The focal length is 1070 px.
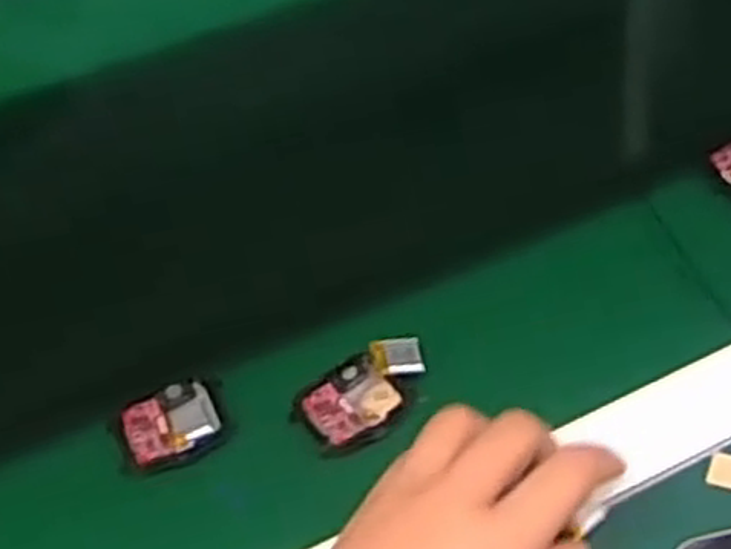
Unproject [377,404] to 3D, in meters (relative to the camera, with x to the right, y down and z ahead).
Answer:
(0.007, 0.057, 0.478)

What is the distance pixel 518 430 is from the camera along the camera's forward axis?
1.300ft

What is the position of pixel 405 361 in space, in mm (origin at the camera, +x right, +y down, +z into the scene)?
(19, 39, 483)

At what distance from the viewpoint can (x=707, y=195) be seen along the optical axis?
522mm

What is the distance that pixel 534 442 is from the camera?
394 mm

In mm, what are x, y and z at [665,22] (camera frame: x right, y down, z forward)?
(259, -218, 918)

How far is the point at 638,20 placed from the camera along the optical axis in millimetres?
928

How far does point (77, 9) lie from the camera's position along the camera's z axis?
2.262ft

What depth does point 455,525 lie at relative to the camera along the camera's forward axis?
373 mm

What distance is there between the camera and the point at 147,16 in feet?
2.31

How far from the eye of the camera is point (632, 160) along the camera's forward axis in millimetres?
984

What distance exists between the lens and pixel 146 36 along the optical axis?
70.9 centimetres
